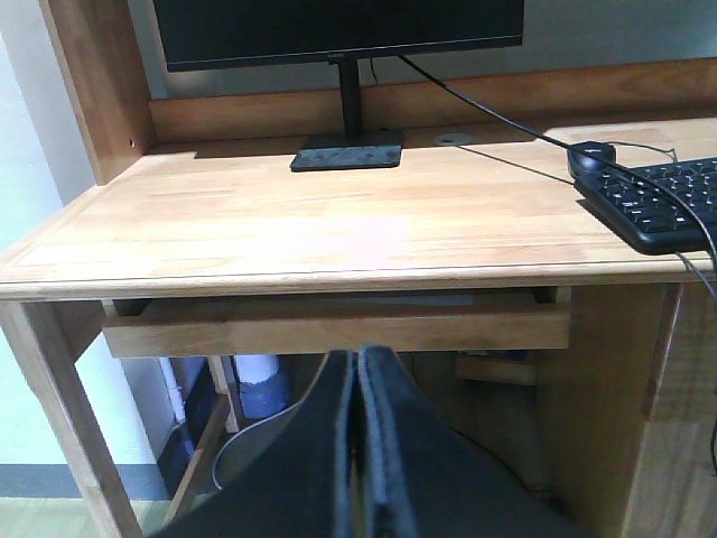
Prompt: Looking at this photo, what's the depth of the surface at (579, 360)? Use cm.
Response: approx. 94.9 cm

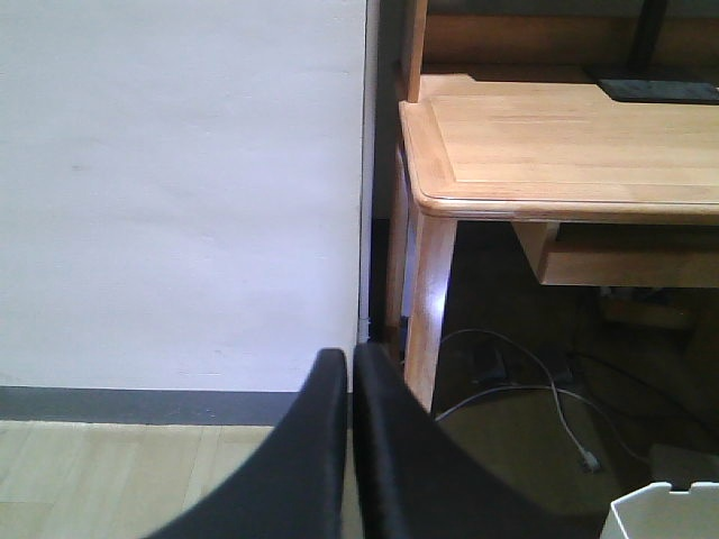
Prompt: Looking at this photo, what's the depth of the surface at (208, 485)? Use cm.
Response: approx. 113.0 cm

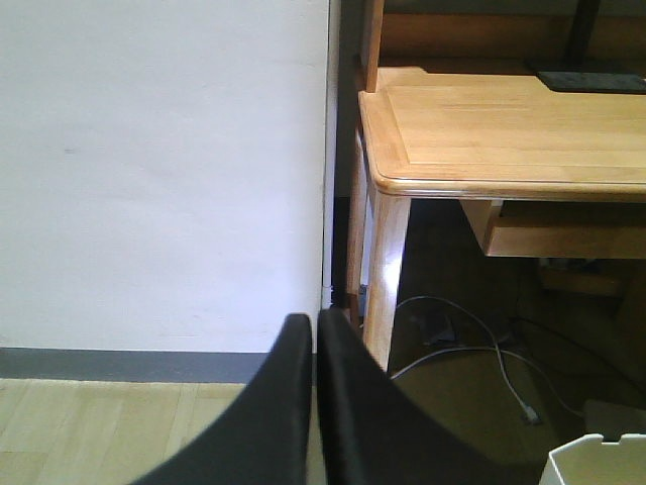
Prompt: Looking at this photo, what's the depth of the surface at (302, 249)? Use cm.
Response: approx. 102.1 cm

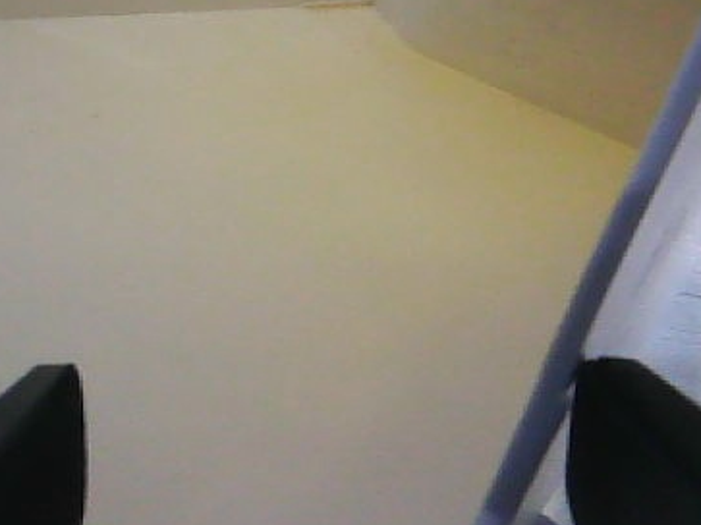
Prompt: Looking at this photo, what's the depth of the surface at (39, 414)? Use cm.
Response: approx. 10.2 cm

